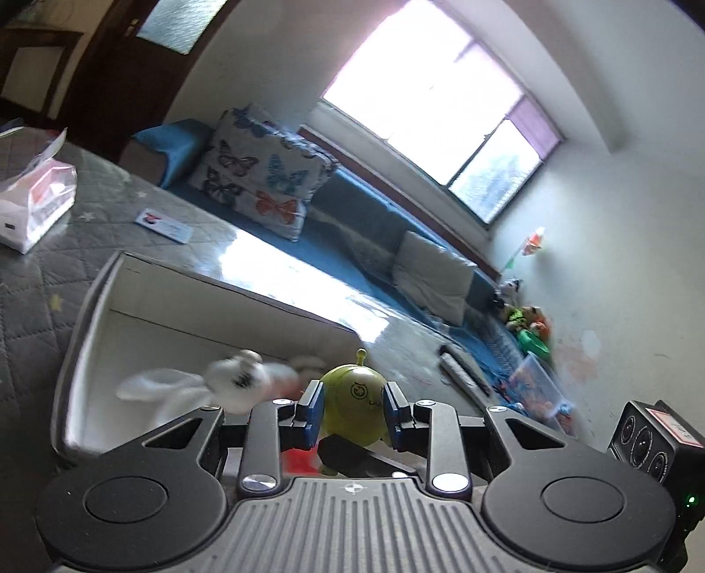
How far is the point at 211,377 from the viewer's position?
9.29 inches

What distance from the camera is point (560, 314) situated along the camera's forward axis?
80.11 inches

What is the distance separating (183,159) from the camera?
3.555 ft

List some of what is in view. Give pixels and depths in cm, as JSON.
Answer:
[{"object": "box", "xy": [211, 300], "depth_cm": 28.8}, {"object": "white bunny", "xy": [228, 381], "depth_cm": 23.8}]

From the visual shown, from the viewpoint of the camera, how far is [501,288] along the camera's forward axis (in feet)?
7.93

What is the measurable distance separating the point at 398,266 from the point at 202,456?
1994mm

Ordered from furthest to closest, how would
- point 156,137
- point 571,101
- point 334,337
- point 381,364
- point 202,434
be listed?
point 571,101
point 156,137
point 381,364
point 334,337
point 202,434

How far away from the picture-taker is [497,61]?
6.619 ft

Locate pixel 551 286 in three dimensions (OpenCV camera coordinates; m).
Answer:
(1.486, -0.183, 2.184)

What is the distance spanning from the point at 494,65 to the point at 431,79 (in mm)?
639

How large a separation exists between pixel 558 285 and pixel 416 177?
1.41 metres

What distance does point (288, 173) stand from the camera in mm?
1445

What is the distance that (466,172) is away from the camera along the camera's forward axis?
2.67m

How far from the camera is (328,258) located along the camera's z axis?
1.61m

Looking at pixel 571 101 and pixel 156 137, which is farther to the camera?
pixel 571 101

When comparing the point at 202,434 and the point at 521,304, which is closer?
the point at 202,434

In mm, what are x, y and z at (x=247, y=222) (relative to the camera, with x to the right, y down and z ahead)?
(-470, -383, 1346)

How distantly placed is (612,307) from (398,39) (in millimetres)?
2508
